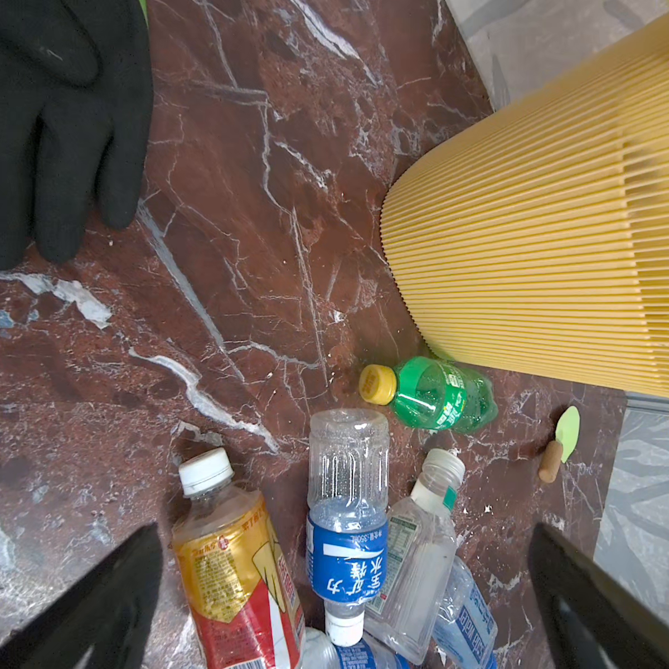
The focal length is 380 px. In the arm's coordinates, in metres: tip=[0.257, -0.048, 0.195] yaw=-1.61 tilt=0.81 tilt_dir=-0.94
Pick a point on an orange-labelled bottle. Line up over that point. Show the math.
Orange-labelled bottle: at (233, 574)
Spot straight below the gripper: (151, 421)
Offset right in the image ≈ 0.030 m
Offset up in the image ≈ -0.078 m
Image right, in the arm's axes = (cos(yaw), sin(yaw)) = (cos(-1.61), sin(-1.61)) = (-0.039, -0.999)
Image up, in the arm's axes = (-sin(yaw), cos(yaw)) = (0.999, -0.039)
Move = offset right · image right + offset up · image up = 0.030 · (-0.039, -0.999) + (-0.078) · (0.999, -0.039) = (-0.079, -0.027) m
Goal = tip + move = (0.257, -0.048) + (-0.079, -0.027) = (0.178, -0.075) m
Length of the move = √((-0.079)² + (-0.027)²) = 0.083 m
Lined up before moving (within 0.02 m)? 0.083 ≥ 0.02, so no
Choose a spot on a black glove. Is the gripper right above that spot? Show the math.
Black glove: at (25, 127)
Spot straight below the gripper: (151, 421)
Offset right in the image ≈ -0.061 m
Offset up in the image ≈ 0.148 m
Image right, in the arm's axes = (cos(yaw), sin(yaw)) = (cos(-1.61), sin(-1.61)) = (-0.039, -0.999)
Image up, in the arm's axes = (-sin(yaw), cos(yaw)) = (0.999, -0.039)
Move = offset right · image right + offset up · image up = -0.061 · (-0.039, -0.999) + 0.148 · (0.999, -0.039) = (0.150, 0.055) m
Goal = tip + move = (0.257, -0.048) + (0.150, 0.055) = (0.407, 0.007) m
Length of the move = √(0.150² + 0.055²) = 0.160 m
Lined up (within 0.02 m)? 0.160 ≥ 0.02, so no
